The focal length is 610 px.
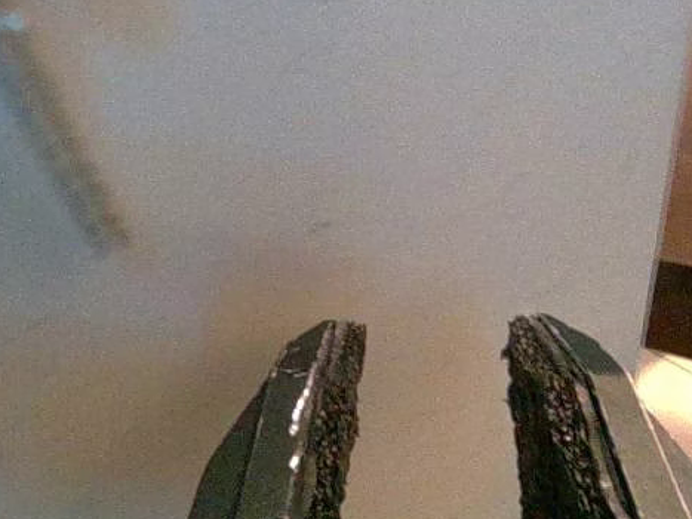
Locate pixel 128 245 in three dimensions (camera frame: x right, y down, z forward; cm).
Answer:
(-3.4, -0.2, 9.5)

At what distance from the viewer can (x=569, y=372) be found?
8.5cm

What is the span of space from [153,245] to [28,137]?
0.077 ft

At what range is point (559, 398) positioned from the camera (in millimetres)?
83

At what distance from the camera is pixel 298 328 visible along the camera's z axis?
0.364 ft

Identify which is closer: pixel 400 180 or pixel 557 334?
pixel 557 334

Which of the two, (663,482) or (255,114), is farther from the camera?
(255,114)

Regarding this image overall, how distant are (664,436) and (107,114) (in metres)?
0.086

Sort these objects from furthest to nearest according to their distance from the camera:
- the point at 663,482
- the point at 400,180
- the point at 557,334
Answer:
the point at 400,180
the point at 557,334
the point at 663,482

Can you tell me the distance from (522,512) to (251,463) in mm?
44

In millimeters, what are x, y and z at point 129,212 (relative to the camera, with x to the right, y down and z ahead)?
(-33, -7, 94)

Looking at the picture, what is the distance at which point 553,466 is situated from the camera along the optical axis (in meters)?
0.078

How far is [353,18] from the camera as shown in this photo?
0.360 feet

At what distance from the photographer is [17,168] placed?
0.082m

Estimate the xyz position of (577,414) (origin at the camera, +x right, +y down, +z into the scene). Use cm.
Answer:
(3.0, 2.0, 7.7)

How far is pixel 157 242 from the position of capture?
97 millimetres

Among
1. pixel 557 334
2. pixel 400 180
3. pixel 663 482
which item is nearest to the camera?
pixel 663 482

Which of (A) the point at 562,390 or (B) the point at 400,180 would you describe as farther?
(B) the point at 400,180

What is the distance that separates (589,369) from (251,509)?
48mm

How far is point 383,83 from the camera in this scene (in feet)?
0.376

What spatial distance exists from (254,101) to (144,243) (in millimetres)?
28

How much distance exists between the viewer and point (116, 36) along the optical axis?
0.283 feet

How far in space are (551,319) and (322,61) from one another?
0.059 metres
